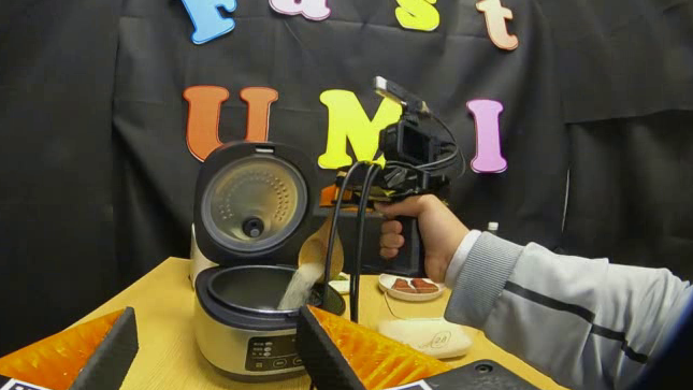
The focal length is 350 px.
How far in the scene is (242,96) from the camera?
3.424 ft

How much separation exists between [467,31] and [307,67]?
0.69 metres

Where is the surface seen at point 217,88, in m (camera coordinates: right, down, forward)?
(-0.413, -0.403, 1.021)

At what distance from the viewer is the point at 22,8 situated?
455 mm

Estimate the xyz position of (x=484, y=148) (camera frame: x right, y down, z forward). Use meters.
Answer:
(0.524, -0.174, 1.195)

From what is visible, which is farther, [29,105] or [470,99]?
[470,99]

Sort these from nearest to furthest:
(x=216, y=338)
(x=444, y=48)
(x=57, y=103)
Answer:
(x=216, y=338) → (x=57, y=103) → (x=444, y=48)

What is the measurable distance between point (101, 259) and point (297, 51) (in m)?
1.06

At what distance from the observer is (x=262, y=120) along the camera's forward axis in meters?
1.06

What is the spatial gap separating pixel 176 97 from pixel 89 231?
592 mm

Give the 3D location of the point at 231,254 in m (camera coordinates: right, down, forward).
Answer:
(-0.196, 0.121, 0.569)

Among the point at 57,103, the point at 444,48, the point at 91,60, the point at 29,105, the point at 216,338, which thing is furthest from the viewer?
the point at 444,48

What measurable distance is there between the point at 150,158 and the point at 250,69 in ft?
1.58

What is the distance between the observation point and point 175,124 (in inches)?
38.88

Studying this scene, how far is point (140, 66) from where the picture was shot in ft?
3.00

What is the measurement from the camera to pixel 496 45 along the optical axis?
119.4 centimetres

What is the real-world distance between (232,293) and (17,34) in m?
0.92

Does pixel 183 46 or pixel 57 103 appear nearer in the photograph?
pixel 57 103

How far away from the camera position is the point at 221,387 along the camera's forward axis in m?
0.41

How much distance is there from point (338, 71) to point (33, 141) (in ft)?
3.29

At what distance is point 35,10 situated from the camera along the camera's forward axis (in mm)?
505

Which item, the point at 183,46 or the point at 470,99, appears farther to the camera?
the point at 470,99

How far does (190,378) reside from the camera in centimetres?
41.0
